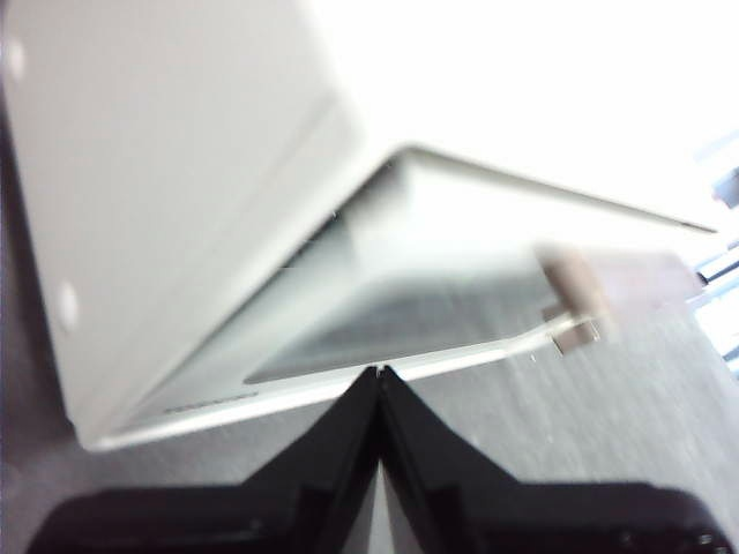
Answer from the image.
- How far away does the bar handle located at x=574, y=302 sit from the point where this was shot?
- 21.8 centimetres.
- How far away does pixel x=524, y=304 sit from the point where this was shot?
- 24.2 centimetres.
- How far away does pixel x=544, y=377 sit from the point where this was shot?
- 49.7 centimetres.
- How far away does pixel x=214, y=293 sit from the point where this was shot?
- 12.3 centimetres.
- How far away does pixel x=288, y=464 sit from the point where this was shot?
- 8.4 centimetres.
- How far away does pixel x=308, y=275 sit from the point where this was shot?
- 12.7 centimetres.
